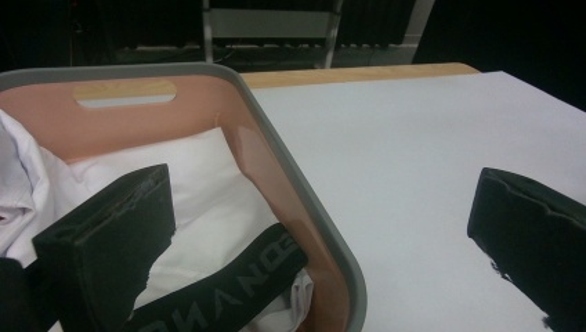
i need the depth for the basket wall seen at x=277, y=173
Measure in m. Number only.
0.204
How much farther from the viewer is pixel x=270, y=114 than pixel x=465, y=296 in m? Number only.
0.167
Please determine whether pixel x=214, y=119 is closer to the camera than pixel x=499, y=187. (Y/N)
N
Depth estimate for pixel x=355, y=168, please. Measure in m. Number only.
0.332
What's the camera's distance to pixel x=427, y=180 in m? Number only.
0.330
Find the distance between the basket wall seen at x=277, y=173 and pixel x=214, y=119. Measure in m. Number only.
0.137
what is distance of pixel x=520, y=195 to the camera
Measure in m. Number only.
0.070
